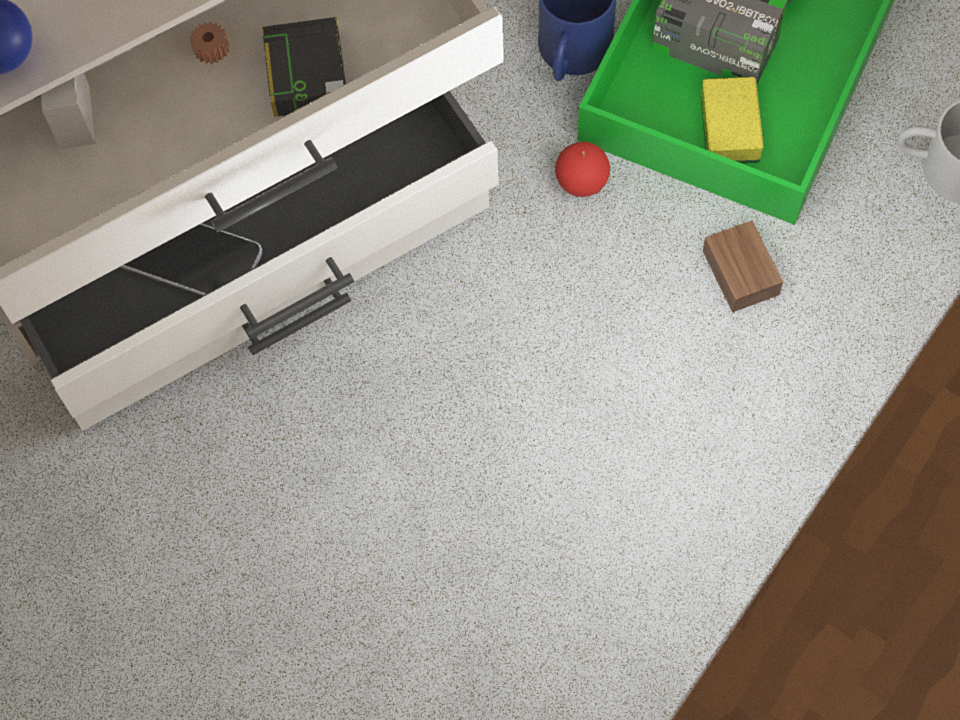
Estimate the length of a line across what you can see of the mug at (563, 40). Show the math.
Real size ≈ 8.2 cm
Edge pixels: (538, 40), (611, 40)
Size in the image = 611 − 538 = 73 px
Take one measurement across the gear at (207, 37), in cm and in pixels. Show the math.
Real size ≈ 3.6 cm
Edge pixels: (203, 24), (216, 62)
Size in the image = √((216 − 203)² + (62 − 24)²) = 40 px
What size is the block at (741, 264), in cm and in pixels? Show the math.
Real size ≈ 8.7 cm
Edge pixels: (724, 230), (760, 301)
Size in the image = √((760 − 724)² + (301 − 230)²) = 80 px
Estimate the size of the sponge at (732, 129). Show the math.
Real size ≈ 9.6 cm
Edge pixels: (727, 78), (735, 160)
Size in the image = √((735 − 727)² + (160 − 78)²) = 82 px
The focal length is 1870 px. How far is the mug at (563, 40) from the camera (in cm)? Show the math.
Distance from the camera = focal length × real size ÷ size in the image = 1870 × 8.2 ÷ 73 = 210.1 cm
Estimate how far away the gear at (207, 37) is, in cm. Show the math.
Distance from the camera = focal length × real size ÷ size in the image = 1870 × 3.6 ÷ 40 = 168.3 cm
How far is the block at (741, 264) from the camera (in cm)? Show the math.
Distance from the camera = focal length × real size ÷ size in the image = 1870 × 8.7 ÷ 80 = 203.4 cm
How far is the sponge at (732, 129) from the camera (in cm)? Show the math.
Distance from the camera = focal length × real size ÷ size in the image = 1870 × 9.6 ÷ 82 = 218.9 cm
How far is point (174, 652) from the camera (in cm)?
188.5
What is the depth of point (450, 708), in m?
1.855
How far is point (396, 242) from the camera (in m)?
2.006
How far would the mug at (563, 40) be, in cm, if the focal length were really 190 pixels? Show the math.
Distance from the camera = focal length × real size ÷ size in the image = 190 × 8.2 ÷ 73 = 21.3 cm
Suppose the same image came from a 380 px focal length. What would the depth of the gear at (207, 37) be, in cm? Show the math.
Distance from the camera = focal length × real size ÷ size in the image = 380 × 3.6 ÷ 40 = 34.2 cm
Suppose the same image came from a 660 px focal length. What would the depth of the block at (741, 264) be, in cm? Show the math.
Distance from the camera = focal length × real size ÷ size in the image = 660 × 8.7 ÷ 80 = 71.8 cm
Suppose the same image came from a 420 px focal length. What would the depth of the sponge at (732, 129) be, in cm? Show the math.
Distance from the camera = focal length × real size ÷ size in the image = 420 × 9.6 ÷ 82 = 49.2 cm
